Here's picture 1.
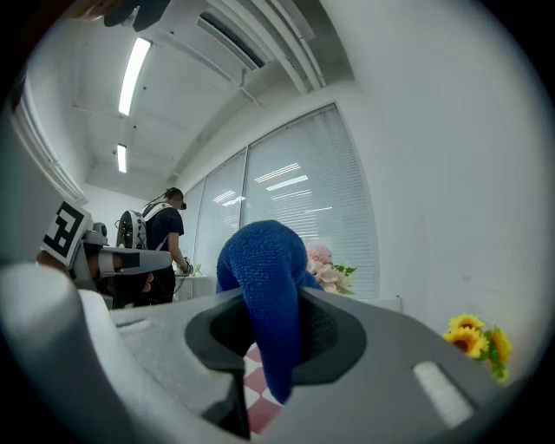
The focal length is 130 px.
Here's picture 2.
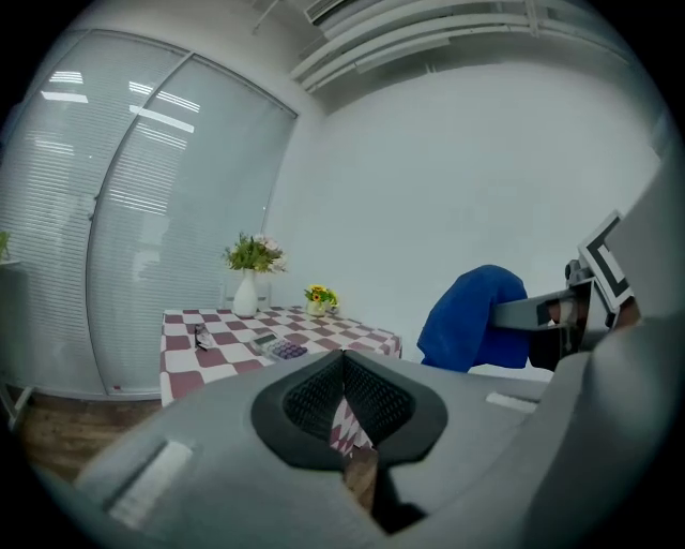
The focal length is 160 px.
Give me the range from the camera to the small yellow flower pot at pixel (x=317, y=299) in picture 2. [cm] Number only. 80
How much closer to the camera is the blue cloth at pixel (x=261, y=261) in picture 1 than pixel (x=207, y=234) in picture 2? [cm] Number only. 74
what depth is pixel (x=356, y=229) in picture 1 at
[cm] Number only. 69
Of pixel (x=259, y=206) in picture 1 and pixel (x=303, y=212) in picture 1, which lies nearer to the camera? pixel (x=303, y=212) in picture 1
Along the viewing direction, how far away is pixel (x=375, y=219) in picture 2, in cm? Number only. 84
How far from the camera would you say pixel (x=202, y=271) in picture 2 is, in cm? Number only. 83
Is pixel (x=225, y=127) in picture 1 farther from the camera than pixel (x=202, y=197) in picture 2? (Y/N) Y.
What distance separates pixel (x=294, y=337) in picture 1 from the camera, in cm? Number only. 7
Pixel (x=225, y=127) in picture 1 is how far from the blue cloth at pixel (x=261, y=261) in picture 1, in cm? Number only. 281
